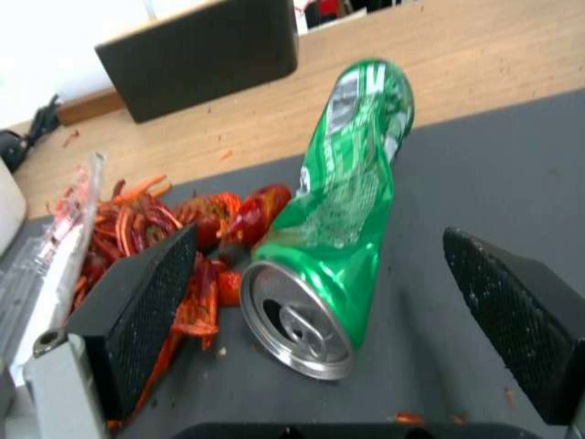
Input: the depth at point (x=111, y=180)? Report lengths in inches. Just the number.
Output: 12.5
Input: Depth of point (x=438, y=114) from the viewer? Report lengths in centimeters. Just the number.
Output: 23.3
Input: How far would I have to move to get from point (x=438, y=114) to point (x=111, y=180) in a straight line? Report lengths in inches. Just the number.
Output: 12.8
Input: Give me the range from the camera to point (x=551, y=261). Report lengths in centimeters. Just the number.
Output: 14.2
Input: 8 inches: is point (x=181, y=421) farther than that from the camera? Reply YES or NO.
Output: NO
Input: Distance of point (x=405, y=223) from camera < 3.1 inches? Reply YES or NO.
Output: NO
